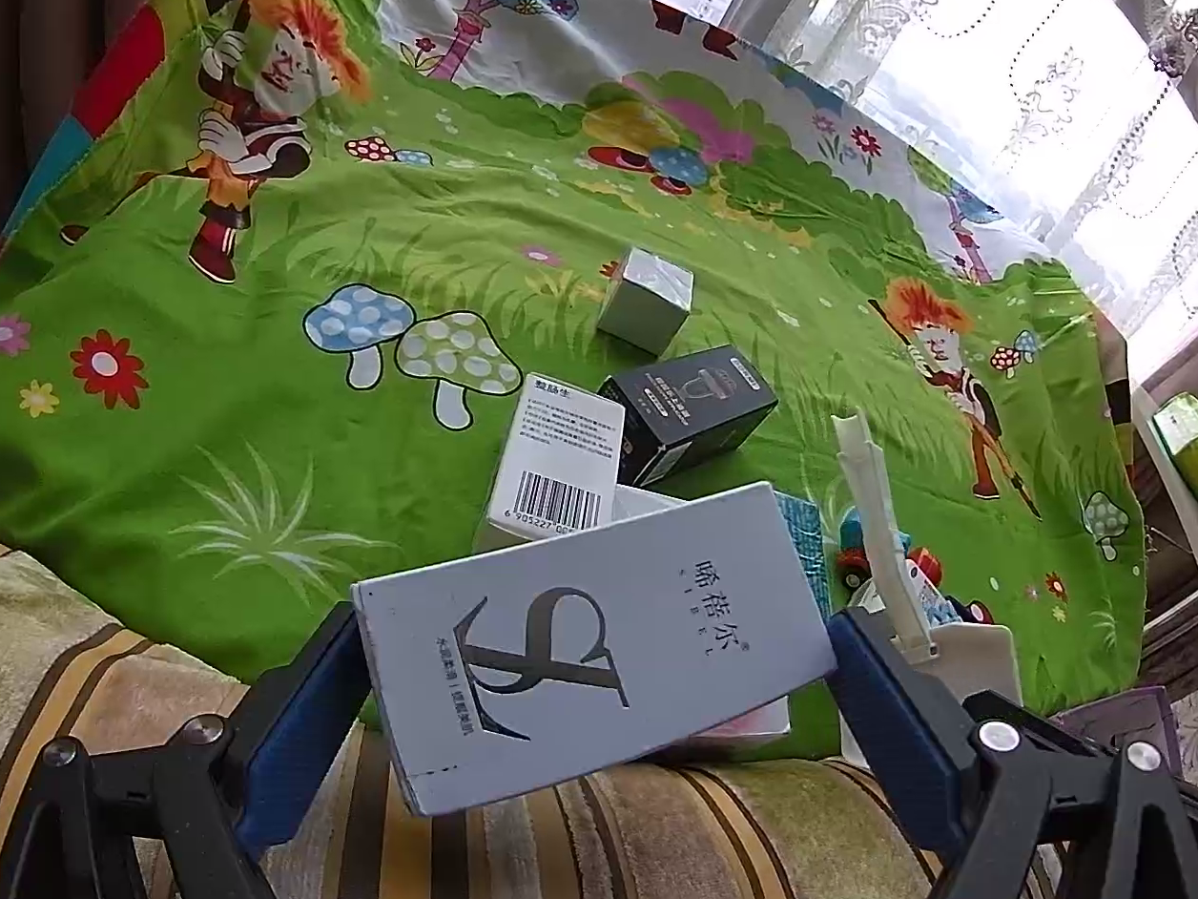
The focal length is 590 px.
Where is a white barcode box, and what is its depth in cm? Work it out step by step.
Pixel: (559, 466)
Opposite edges: (500, 461), (614, 497)
Size in the image = √((614 - 500)² + (497 - 461)²) = 120 px
Physical size ≈ 3.9 cm
Distance = focal length × physical size / size in the image = 590 × 3.9 / 120 = 19.2 cm
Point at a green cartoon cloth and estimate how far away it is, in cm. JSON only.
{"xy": [225, 384], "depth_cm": 19.3}
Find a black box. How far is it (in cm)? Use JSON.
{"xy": [696, 406], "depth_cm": 24.5}
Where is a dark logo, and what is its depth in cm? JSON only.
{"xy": [532, 664], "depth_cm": 9.1}
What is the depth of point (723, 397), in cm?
25.5
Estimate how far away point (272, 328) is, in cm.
22.0
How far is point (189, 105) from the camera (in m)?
0.231
